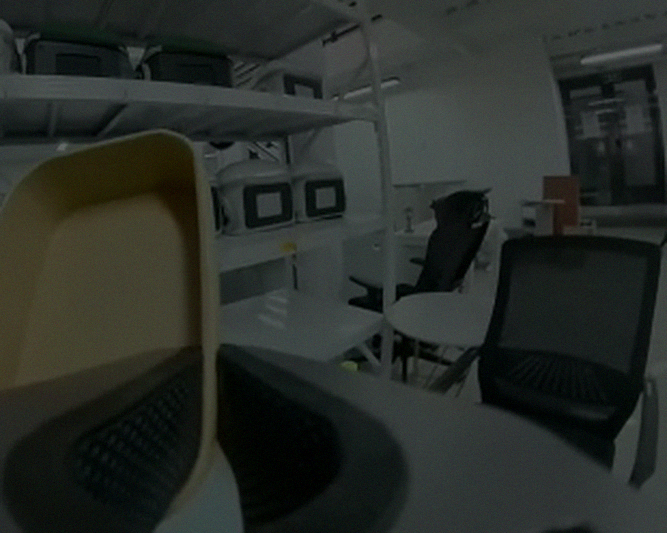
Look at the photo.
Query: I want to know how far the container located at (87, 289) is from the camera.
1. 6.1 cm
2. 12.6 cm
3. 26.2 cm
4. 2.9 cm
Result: 2.
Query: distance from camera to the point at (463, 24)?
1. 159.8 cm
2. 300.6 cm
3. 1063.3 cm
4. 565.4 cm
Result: 2.
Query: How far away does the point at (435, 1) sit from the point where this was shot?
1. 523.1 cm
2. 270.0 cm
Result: 2.
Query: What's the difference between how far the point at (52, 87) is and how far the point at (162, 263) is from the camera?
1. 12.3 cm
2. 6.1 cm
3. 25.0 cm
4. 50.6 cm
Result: 3.
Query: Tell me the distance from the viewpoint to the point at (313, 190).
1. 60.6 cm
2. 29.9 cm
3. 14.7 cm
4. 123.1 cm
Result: 4.
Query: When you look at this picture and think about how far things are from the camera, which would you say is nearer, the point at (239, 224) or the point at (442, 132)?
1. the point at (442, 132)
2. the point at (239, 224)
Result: 2.
